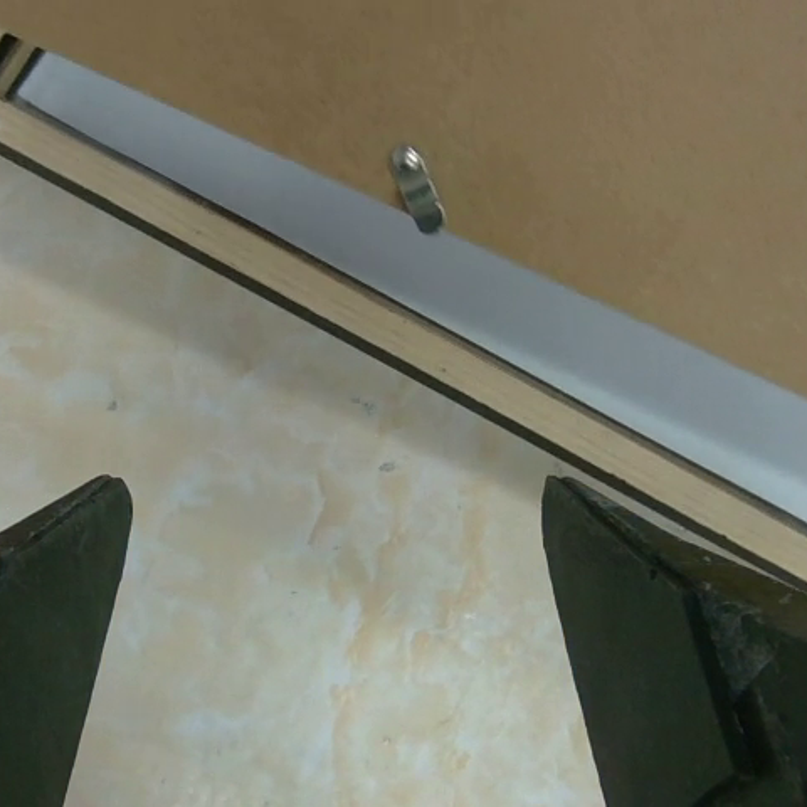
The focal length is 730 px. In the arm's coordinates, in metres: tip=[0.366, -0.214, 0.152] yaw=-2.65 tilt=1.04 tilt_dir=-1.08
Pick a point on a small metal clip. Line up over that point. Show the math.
Small metal clip: at (407, 163)
Going straight down, the gripper lands at: (330, 511)
Offset right in the picture ≈ 0.018 m
Offset up in the picture ≈ 0.080 m
Picture right, in the arm's axes = (cos(yaw), sin(yaw)) = (cos(-2.65), sin(-2.65)) = (-0.882, -0.472)
Picture up, in the arm's axes = (-sin(yaw), cos(yaw)) = (0.472, -0.882)
Move = offset right × picture right + offset up × picture up = 0.018 × (-0.882, -0.472) + 0.080 × (0.472, -0.882) = (0.022, -0.079) m
New position = tip + move = (0.366, -0.214) + (0.022, -0.079) = (0.388, -0.293) m
Length of the move = √(0.022² + (-0.079)²) = 0.082 m
Already lined up (within 0.02 m)? 0.082 ≥ 0.02, so no
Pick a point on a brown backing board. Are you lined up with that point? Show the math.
Brown backing board: at (748, 163)
Going straight down, the gripper lands at: (330, 511)
Offset right in the picture ≈ 0.089 m
Offset up in the picture ≈ 0.071 m
Picture right, in the arm's axes = (cos(yaw), sin(yaw)) = (cos(-2.65), sin(-2.65)) = (-0.882, -0.472)
Picture up, in the arm's axes = (-sin(yaw), cos(yaw)) = (0.472, -0.882)
Move = offset right × picture right + offset up × picture up = 0.089 × (-0.882, -0.472) + 0.071 × (0.472, -0.882) = (-0.045, -0.105) m
New position = tip + move = (0.366, -0.214) + (-0.045, -0.105) = (0.321, -0.319) m
Length of the move = √((-0.045)² + (-0.105)²) = 0.114 m
Lined up (within 0.02 m)? 0.114 ≥ 0.02, so no
